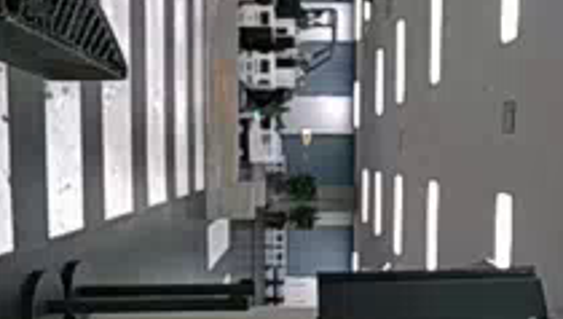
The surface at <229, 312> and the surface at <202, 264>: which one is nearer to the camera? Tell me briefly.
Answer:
The surface at <229, 312> is the nearer one.
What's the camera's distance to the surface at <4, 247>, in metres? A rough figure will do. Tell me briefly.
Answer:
Approximately 2.2m.
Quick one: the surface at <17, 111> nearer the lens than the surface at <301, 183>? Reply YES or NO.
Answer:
YES
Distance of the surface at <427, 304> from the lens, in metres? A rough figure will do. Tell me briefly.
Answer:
1.7m, roughly.
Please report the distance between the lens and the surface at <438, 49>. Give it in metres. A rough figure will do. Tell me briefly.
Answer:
I'd say 6.1m.
